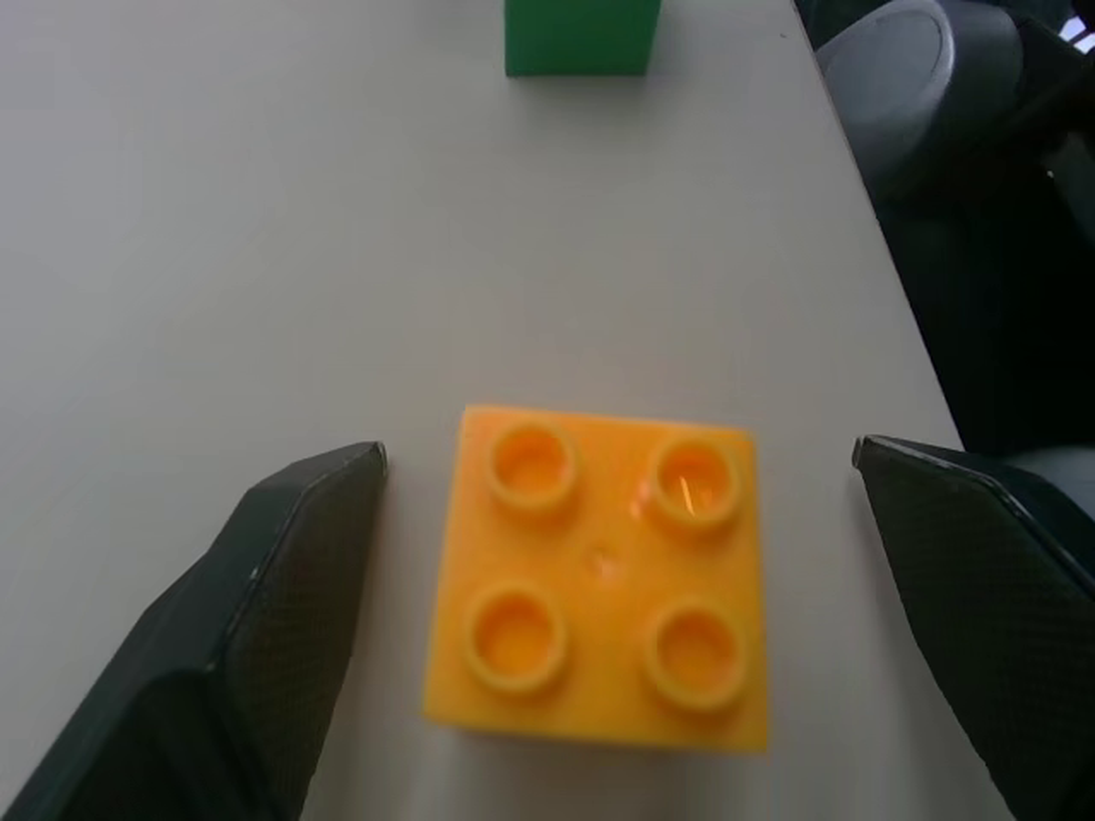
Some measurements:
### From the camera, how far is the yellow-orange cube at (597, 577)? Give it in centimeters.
7.1 centimetres

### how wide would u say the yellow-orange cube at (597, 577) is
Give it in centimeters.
3.4 centimetres

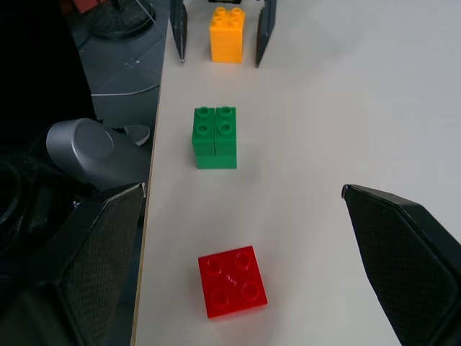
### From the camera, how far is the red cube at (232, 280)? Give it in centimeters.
14.6 centimetres

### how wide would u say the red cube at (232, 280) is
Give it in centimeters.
3.0 centimetres

